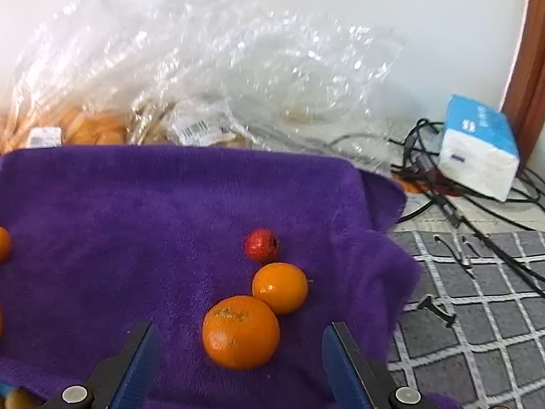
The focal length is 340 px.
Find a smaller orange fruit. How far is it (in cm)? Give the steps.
Location: (280, 286)
Edge pixels: (259, 269), (303, 303)
Apparent size = sqrt((303 - 259)**2 + (303 - 269)**2) = 56 px
True size ~ 3.2 cm
Distance = focal length * true size / apparent size = 340 * 3.2 / 56 = 19.4 cm
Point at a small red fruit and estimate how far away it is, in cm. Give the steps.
Location: (261, 244)
Edge pixels: (244, 246), (278, 246)
Apparent size = 278 - 244 = 34 px
True size ~ 2.2 cm
Distance = focal length * true size / apparent size = 340 * 2.2 / 34 = 22.0 cm
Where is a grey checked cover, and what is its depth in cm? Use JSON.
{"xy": [511, 307], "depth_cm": 20.1}
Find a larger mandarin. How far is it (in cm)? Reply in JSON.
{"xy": [241, 332], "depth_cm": 16.7}
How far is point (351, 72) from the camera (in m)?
0.296
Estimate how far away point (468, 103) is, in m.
0.335
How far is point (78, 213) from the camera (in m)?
0.268
